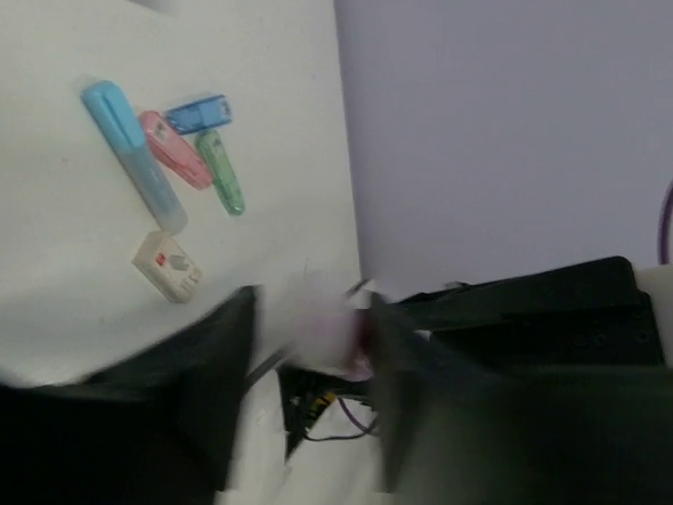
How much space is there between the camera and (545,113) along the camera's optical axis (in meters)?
0.69

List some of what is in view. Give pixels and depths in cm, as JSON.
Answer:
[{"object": "blue marker", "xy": [132, 153], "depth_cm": 30.1}, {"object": "white eraser", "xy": [168, 267], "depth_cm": 32.4}]

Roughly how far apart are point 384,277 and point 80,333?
2.025 feet

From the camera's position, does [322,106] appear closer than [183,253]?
No

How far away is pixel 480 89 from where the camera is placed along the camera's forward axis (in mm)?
718

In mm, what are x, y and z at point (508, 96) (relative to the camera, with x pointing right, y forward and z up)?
(270, 706, 246)

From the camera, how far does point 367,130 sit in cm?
79.4

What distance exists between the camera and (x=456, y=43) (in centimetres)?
71.8

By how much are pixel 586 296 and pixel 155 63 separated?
0.33 m

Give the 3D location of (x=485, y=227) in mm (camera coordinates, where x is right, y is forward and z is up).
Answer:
(250, 756, 42)

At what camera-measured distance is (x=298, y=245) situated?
0.57 meters

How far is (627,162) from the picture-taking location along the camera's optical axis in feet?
2.18

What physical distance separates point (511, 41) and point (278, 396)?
62.1cm

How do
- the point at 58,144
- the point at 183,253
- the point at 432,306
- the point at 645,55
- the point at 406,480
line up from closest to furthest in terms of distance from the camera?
1. the point at 406,480
2. the point at 432,306
3. the point at 58,144
4. the point at 183,253
5. the point at 645,55

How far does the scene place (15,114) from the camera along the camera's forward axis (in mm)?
237

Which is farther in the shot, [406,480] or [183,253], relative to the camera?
[183,253]

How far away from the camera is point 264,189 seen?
1.609 feet

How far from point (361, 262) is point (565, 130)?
400 millimetres
